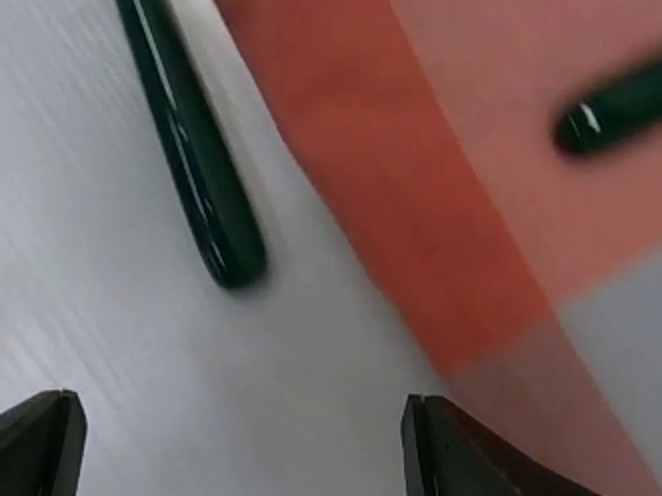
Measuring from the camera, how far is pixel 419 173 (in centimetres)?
17.8

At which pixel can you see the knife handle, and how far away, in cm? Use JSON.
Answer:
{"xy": [189, 139], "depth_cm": 18.0}

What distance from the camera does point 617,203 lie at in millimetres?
179

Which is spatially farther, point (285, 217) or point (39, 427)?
point (285, 217)

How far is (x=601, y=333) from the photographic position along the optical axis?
0.181 m

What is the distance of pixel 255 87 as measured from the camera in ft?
0.609

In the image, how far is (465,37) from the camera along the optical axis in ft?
0.573

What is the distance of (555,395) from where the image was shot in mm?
181

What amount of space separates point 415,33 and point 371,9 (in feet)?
0.035

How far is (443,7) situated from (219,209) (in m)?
0.065

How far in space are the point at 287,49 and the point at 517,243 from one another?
0.218 feet

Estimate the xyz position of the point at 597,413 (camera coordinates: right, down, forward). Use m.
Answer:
(0.060, 0.038, 0.181)

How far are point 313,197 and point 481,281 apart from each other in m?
0.043

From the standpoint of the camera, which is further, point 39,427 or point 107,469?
point 107,469

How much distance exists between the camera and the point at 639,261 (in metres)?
0.180

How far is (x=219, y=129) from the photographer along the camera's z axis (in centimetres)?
18.4

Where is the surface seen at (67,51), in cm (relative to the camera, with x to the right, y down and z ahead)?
(-6.3, -4.7, 18.7)

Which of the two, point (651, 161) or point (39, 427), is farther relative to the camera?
point (651, 161)
